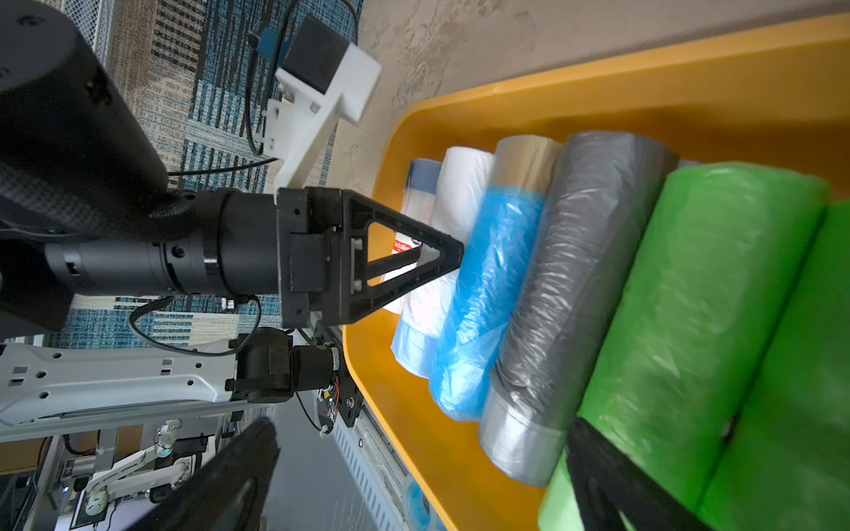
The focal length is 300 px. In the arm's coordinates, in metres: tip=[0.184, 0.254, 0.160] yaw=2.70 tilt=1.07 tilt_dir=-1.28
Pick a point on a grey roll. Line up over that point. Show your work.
Grey roll: at (574, 284)
Where the gripper would land: (532, 408)
Gap right in the image ≈ 0.024 m
Gap up in the image ≈ 0.050 m
Image right, in the arm's axes = (cos(yaw), sin(yaw)) = (cos(2.70), sin(2.70)) = (-0.904, 0.427)
Image up, in the arm's axes = (-sin(yaw), cos(yaw)) = (-0.427, -0.904)
Move = gap right · image right + gap up · image up = 0.024 · (-0.904, 0.427) + 0.050 · (-0.427, -0.904) = (-0.043, -0.035) m
Target = tip + move = (0.184, 0.254) + (-0.043, -0.035) = (0.141, 0.219) m
Distance to move = √((-0.043)² + (-0.035)²) = 0.055 m
Already lined up (within 0.02 m)? 0.055 ≥ 0.02, so no
